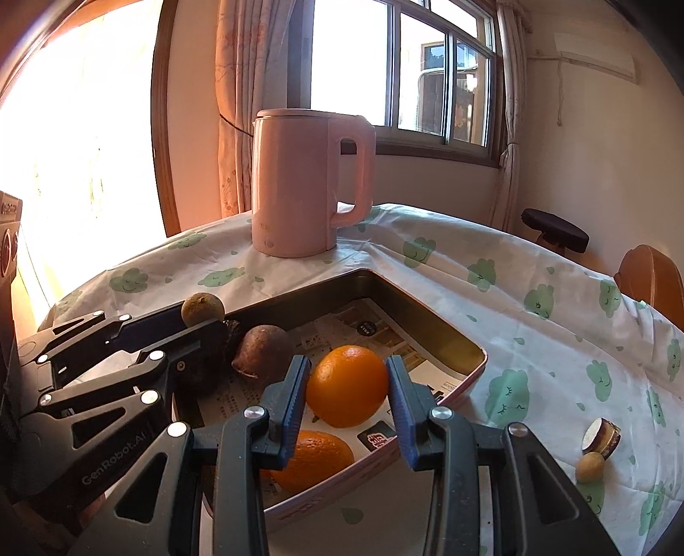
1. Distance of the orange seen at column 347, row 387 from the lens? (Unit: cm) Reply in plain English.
I'd say 10.0cm.
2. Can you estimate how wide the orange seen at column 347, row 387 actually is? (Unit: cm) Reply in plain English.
It's about 3.2cm across.
